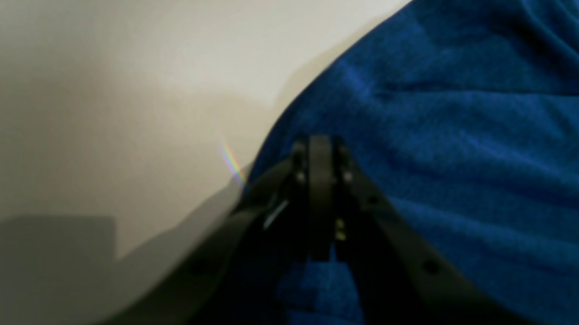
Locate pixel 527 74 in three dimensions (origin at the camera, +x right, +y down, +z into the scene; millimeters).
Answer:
(131, -48, 150)

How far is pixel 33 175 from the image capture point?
0.113 m

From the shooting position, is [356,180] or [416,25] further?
[416,25]

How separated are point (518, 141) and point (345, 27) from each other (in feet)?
0.353

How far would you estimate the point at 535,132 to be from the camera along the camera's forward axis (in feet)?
0.472

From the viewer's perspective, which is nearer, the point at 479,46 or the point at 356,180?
the point at 356,180

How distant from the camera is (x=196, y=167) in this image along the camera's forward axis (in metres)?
0.118

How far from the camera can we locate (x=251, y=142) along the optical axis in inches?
4.80

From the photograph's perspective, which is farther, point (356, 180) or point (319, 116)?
point (319, 116)

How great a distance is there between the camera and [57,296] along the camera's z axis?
4.31 inches

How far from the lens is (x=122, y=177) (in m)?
0.115

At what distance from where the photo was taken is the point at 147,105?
0.388 ft

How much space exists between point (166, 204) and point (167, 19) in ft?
0.238

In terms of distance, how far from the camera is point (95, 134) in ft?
0.380

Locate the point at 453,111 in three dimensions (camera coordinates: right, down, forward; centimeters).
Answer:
(8.2, -2.6, 14.1)

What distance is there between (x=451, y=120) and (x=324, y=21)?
0.255 feet

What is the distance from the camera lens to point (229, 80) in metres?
0.124

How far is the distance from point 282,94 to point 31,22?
95 millimetres

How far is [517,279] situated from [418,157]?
0.281ft

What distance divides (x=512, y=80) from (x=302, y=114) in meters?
0.119

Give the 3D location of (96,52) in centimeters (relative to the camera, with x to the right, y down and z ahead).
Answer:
(-7.2, -4.1, 11.9)
